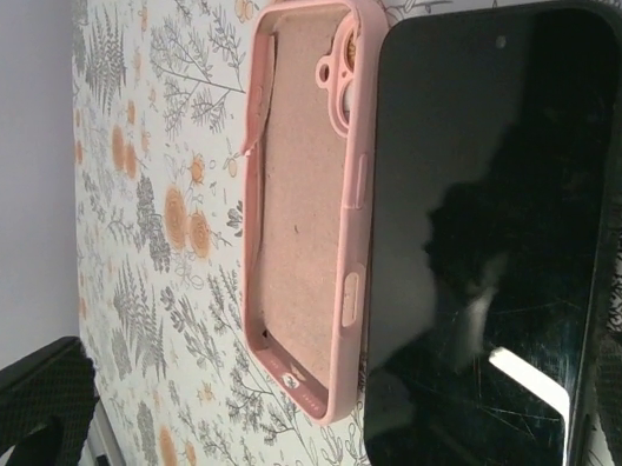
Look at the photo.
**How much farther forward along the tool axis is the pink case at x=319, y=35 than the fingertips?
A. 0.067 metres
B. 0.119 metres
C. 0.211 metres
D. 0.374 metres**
B

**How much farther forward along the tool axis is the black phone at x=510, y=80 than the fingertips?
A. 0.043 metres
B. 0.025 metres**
A

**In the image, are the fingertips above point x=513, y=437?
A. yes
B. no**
A

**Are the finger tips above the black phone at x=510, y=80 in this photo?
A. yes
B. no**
B

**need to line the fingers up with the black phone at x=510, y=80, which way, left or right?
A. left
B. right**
B

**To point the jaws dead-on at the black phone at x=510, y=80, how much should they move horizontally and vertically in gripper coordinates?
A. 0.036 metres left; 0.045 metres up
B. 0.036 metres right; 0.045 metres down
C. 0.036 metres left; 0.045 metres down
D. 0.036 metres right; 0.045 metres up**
D

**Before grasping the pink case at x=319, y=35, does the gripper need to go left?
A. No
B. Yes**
B

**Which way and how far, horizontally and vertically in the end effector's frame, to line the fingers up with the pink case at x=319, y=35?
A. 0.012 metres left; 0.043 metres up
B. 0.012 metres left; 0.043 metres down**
A

